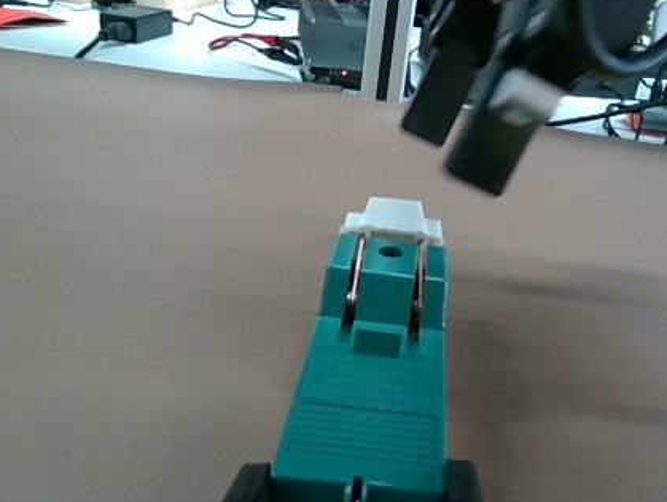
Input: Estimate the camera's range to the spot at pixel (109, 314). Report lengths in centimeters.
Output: 24.6
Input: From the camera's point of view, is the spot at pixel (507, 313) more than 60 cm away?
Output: no
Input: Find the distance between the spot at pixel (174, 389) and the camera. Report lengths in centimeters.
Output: 21.0
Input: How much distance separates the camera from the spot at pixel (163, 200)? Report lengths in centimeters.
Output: 34.6
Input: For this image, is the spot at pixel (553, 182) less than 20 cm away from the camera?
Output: no
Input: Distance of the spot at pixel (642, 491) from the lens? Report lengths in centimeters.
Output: 18.3
